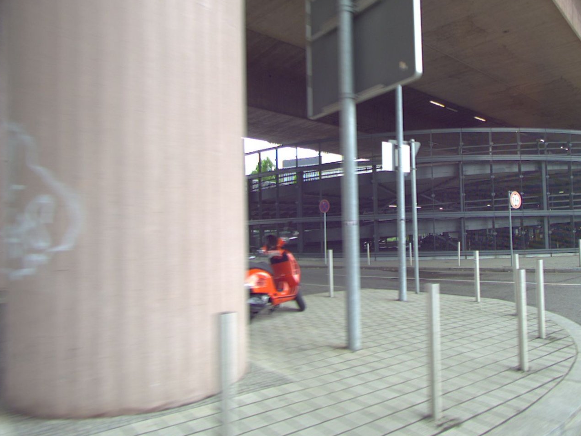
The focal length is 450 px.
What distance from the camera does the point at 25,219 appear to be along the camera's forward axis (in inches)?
138

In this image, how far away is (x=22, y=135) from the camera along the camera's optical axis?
3537mm

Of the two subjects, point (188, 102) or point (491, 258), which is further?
point (491, 258)

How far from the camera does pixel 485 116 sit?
3945 centimetres

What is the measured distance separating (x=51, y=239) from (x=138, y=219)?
0.63 meters

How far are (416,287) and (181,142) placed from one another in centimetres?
869

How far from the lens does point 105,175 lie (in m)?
3.35

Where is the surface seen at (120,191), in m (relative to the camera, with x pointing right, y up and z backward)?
(-1.22, 0.18, -3.36)

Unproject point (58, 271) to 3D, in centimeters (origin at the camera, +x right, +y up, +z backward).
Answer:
(-164, -36, -335)

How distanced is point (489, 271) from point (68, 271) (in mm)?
14481

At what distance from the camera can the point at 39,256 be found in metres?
3.41

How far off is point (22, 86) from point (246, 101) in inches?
74.2

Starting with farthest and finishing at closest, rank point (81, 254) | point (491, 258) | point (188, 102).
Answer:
point (491, 258), point (188, 102), point (81, 254)

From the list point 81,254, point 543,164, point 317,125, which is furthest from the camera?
point 317,125

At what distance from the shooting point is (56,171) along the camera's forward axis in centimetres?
337

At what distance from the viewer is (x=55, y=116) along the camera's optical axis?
3403 mm

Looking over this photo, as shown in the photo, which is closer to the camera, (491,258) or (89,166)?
(89,166)

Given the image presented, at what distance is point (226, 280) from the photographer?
6198 millimetres

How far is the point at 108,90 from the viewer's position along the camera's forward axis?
11.1ft

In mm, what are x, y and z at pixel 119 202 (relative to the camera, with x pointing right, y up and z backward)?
(-1225, 108, -3366)

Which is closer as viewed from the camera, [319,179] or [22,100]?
[22,100]

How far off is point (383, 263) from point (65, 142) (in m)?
16.9

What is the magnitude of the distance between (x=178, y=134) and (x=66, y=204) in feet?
3.02
